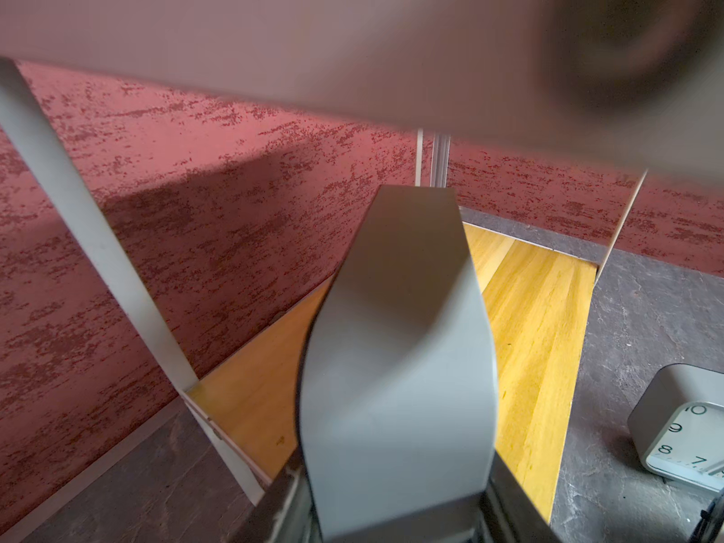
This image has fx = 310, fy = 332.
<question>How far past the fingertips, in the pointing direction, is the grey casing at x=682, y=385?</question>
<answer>Approx. 13.2 centimeters</answer>
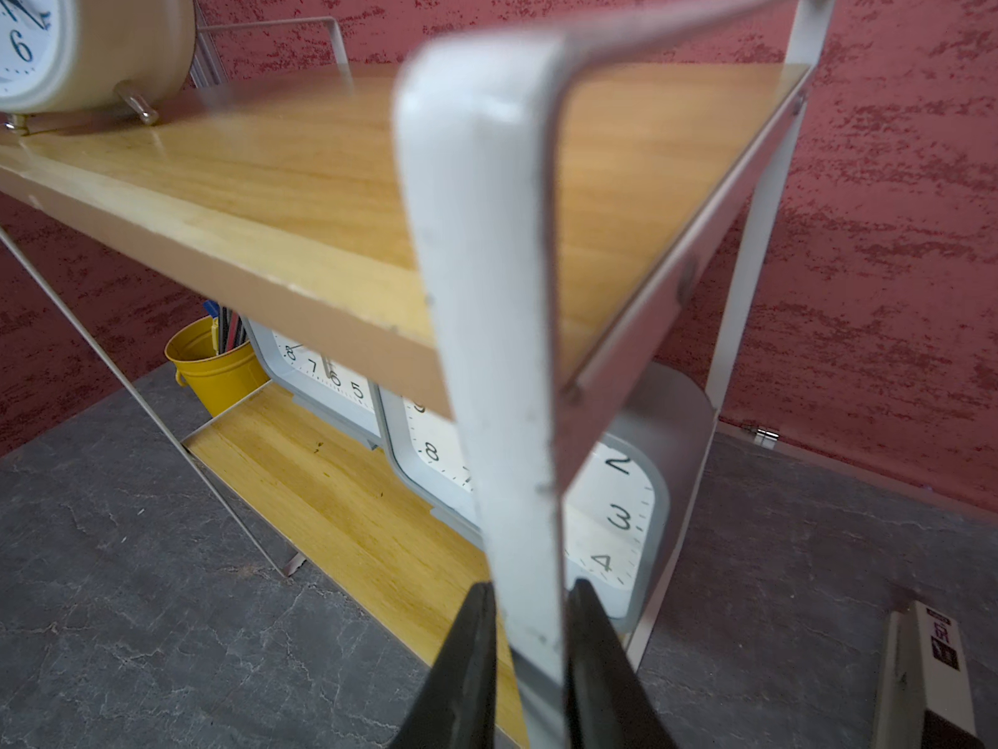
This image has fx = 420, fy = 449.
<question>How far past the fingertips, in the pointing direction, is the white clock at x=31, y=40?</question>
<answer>Approx. 9.7 centimeters</answer>
